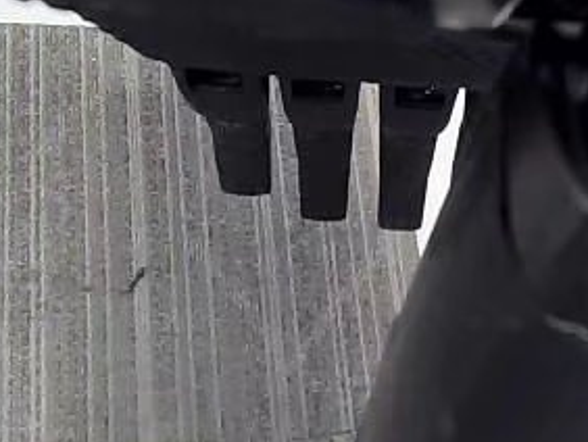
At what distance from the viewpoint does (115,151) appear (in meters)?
0.658

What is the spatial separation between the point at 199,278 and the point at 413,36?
58.5cm

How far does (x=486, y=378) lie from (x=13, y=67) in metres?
0.690

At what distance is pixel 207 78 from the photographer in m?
0.113

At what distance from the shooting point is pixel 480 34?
6.1 cm

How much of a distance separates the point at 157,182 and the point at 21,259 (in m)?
0.133

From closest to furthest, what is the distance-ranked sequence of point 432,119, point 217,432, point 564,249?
point 564,249 → point 432,119 → point 217,432

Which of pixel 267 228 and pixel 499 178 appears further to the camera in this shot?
pixel 267 228

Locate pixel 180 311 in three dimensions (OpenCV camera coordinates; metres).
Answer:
(-0.103, 0.085, 0.625)

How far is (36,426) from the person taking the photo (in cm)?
59.0

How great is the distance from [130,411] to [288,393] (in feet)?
0.450

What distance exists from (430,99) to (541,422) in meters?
0.061

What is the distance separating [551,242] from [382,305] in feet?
1.982

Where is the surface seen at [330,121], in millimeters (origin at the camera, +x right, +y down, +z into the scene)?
(7, -19, 120)

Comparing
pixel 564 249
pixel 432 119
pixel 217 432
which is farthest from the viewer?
pixel 217 432

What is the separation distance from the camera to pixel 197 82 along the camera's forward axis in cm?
11.5

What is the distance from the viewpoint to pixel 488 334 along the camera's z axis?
59 mm

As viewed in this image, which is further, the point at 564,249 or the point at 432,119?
the point at 432,119

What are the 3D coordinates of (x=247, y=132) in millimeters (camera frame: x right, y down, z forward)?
(-9, -18, 131)

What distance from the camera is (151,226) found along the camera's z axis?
64.3 cm

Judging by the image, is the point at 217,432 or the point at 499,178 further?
the point at 217,432

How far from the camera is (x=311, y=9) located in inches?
2.29

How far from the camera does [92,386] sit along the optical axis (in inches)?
23.69
